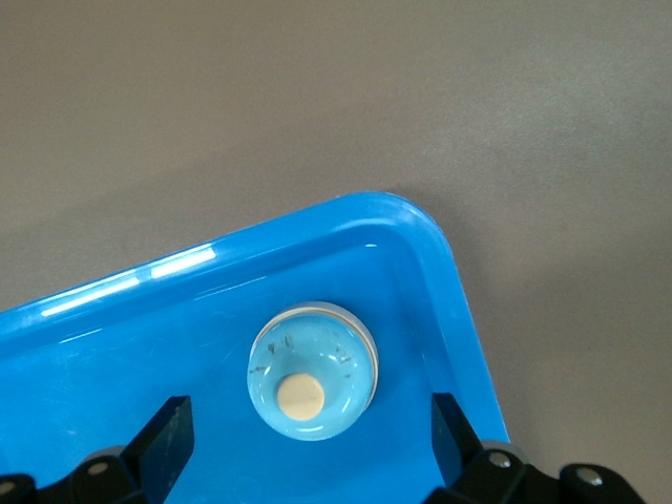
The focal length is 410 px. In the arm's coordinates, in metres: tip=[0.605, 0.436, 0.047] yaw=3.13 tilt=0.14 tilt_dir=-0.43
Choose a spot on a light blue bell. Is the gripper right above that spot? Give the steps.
Light blue bell: at (312, 371)
Where the gripper would land: (313, 397)
Error right in the image ≈ -0.001 m
Error up in the image ≈ 0.010 m
Image right, in the arm's axes = (cos(yaw), sin(yaw)) = (cos(3.13), sin(3.13)) = (-1.000, 0.012)
Image up, in the arm's axes = (-sin(yaw), cos(yaw)) = (-0.012, -1.000)
Move = error right × image right + error up × image up = -0.001 × (-1.000, 0.012) + 0.010 × (-0.012, -1.000) = (0.001, -0.010) m
Target = tip + move = (0.605, 0.436) + (0.001, -0.010) = (0.606, 0.426) m
Length of the move = √(0.001² + (-0.010)²) = 0.010 m
Lined up (within 0.02 m)? 0.010 < 0.02, so yes
